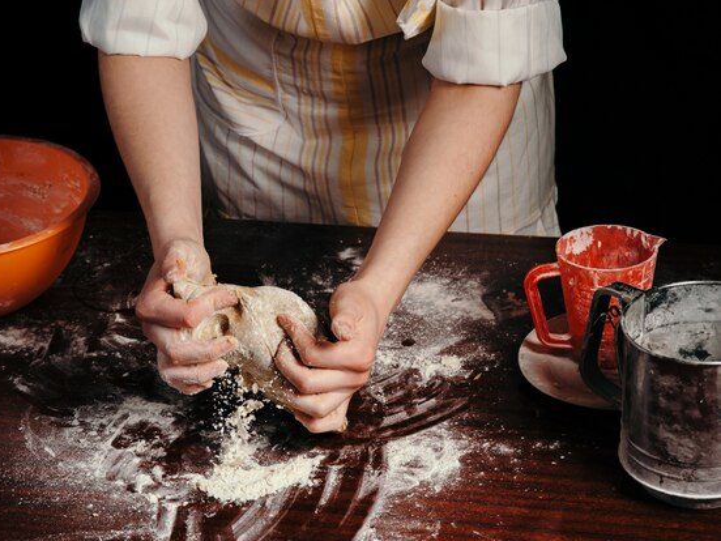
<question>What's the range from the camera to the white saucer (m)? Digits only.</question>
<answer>1.51</answer>
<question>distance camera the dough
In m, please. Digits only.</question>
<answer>1.47</answer>
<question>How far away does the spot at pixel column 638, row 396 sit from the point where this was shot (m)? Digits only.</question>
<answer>1.34</answer>
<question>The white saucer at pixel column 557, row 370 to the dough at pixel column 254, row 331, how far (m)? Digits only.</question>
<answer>0.28</answer>
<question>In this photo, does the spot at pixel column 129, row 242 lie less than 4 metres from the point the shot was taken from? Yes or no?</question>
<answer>yes</answer>
